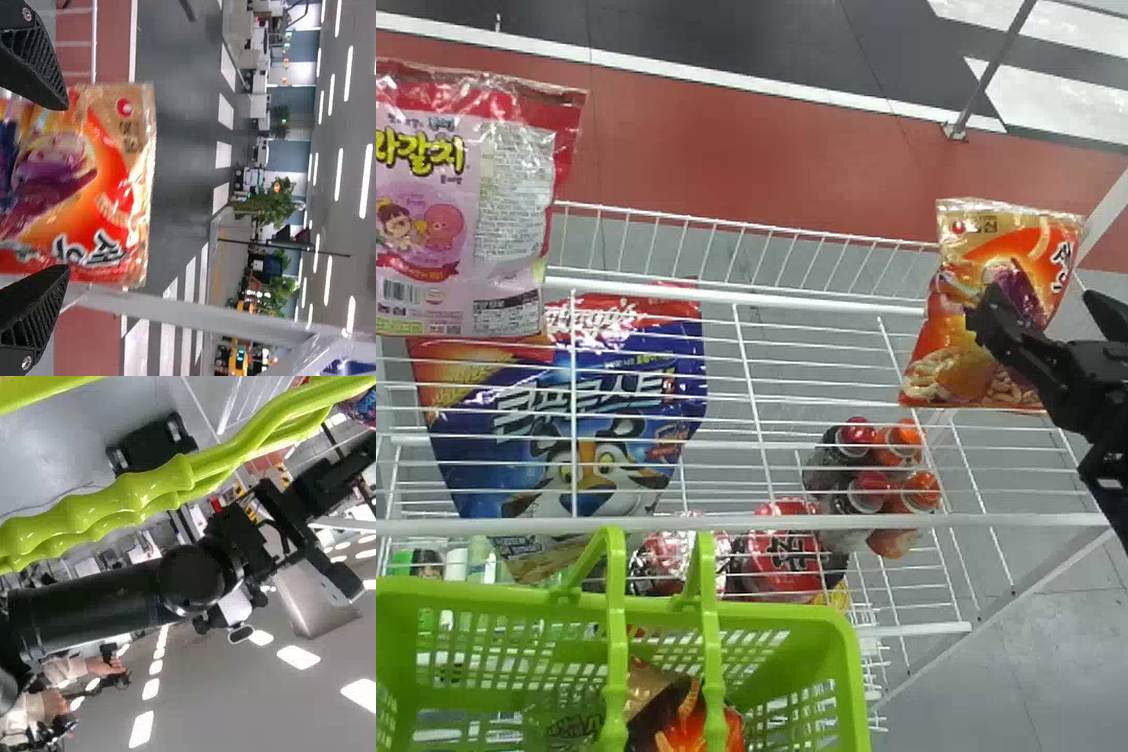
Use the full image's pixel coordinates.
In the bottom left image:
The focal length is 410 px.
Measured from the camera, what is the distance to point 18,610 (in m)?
0.385

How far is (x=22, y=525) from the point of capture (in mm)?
148

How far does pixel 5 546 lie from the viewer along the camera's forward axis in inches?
5.82

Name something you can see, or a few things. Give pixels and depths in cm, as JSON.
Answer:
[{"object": "basket handles", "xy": [81, 520], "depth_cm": 15.1}]

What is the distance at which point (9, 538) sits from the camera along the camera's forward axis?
5.80 inches

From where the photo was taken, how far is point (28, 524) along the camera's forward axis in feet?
0.489

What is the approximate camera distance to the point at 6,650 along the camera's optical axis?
15.04 inches

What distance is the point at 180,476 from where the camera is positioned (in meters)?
0.157

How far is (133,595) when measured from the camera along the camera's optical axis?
1.349 ft

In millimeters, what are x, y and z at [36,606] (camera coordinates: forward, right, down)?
(391, -152, 43)
